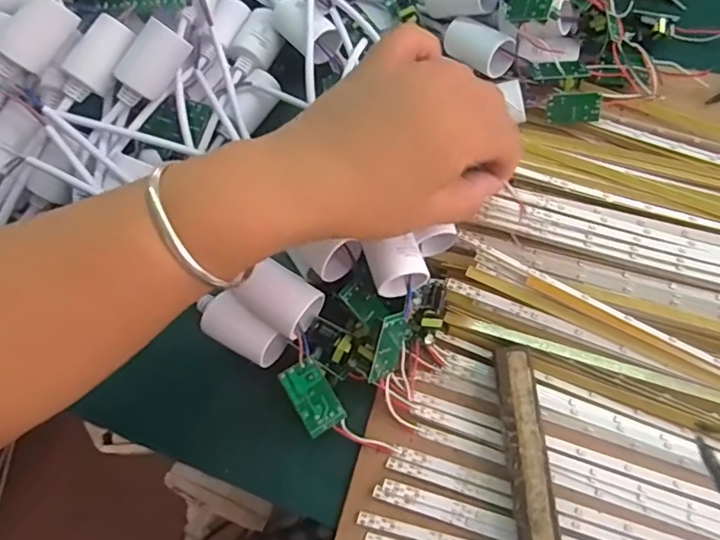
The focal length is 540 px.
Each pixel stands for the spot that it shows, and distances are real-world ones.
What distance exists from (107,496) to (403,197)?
4.257 feet

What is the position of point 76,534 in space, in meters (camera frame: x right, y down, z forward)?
(-0.581, 0.553, 1.254)

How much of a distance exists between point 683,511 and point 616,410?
5.7 cm

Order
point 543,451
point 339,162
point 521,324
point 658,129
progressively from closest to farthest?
point 339,162, point 543,451, point 521,324, point 658,129

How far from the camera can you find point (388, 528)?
11.08 inches

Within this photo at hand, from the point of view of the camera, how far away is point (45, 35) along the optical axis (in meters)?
0.34

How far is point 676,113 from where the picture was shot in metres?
0.34

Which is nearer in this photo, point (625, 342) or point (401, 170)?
point (401, 170)

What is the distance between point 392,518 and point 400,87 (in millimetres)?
215

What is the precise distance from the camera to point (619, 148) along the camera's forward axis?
0.33m

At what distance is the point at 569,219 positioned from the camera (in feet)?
0.94

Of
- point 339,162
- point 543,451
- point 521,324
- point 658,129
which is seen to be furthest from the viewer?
point 658,129

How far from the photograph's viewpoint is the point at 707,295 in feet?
0.89

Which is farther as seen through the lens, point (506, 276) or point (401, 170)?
point (506, 276)

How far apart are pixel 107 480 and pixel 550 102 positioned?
1295 millimetres

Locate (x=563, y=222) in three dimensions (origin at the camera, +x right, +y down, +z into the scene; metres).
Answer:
(0.115, -0.027, 0.289)

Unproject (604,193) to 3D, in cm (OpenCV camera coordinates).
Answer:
(14.4, -4.5, 29.8)

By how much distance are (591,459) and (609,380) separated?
0.04 metres

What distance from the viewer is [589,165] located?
31.5 cm

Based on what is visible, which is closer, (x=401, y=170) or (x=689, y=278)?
(x=401, y=170)

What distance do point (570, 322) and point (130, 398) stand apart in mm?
267

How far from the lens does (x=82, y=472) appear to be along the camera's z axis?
4.185ft

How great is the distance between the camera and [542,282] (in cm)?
28.2
